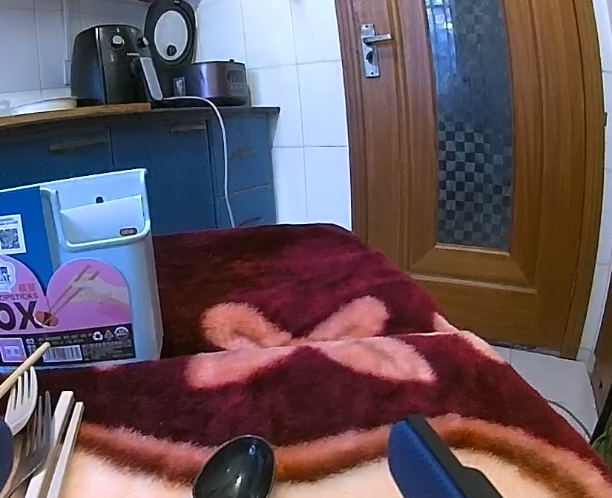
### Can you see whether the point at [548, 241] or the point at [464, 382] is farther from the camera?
The point at [548, 241]

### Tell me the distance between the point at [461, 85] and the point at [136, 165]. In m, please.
About 1.00 m

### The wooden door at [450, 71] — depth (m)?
About 1.31 m

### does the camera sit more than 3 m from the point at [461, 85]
No

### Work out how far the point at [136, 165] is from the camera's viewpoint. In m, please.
About 1.01 m

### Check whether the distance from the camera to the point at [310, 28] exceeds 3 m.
No

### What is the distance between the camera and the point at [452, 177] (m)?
About 1.40 m

